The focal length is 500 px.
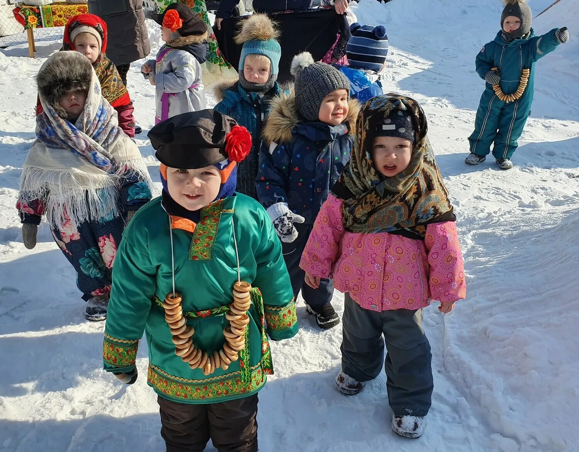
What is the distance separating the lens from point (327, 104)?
2.47 meters

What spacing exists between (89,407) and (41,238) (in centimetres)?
178

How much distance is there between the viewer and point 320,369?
2643 mm

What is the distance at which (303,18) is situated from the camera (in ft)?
13.6

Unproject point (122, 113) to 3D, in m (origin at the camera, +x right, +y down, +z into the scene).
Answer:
(-1.14, -0.76, 3.39)

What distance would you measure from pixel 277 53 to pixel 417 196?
1.63 meters

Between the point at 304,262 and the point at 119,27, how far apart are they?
4.97m

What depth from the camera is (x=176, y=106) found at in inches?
166

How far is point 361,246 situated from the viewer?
2.05 meters

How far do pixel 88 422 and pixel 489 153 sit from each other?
185 inches

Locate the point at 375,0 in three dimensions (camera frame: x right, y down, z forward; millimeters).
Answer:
(2001, -5225, 11578)

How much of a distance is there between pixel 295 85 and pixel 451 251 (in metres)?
1.23

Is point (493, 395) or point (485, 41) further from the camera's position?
point (485, 41)

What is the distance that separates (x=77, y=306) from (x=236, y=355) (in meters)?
1.74

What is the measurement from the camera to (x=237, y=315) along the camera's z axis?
5.57 feet

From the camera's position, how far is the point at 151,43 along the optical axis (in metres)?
8.61

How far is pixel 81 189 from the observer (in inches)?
101

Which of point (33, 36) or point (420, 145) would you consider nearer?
point (420, 145)

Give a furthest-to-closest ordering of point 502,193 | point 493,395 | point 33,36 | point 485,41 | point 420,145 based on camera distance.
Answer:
point 485,41
point 33,36
point 502,193
point 493,395
point 420,145

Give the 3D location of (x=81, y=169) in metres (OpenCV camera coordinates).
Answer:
(-1.06, -0.29, 2.54)

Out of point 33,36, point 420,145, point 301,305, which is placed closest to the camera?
point 420,145

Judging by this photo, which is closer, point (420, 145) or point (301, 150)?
point (420, 145)

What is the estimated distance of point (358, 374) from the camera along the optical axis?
2.42 meters
